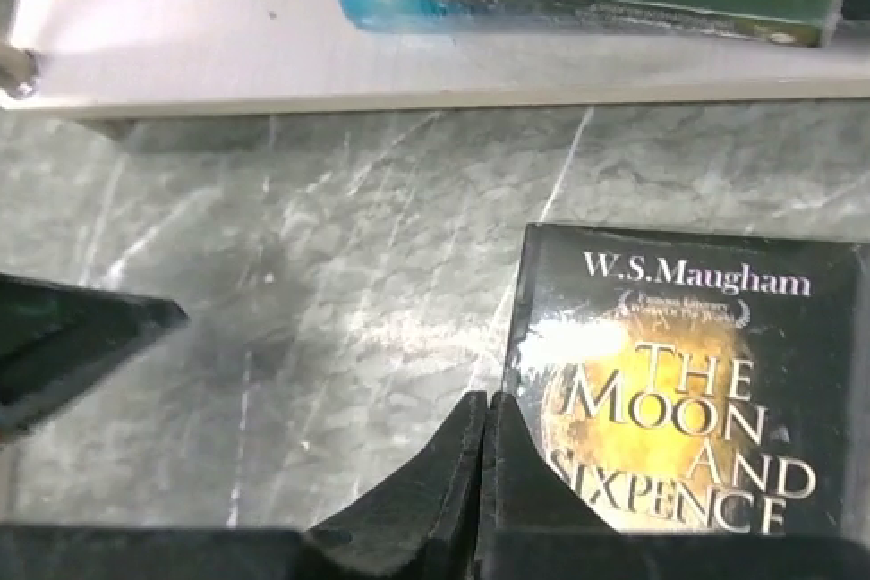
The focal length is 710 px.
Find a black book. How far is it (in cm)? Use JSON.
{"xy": [684, 373], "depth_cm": 29.3}
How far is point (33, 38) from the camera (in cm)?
40.2
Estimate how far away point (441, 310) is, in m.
0.358
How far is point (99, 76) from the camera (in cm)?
37.9
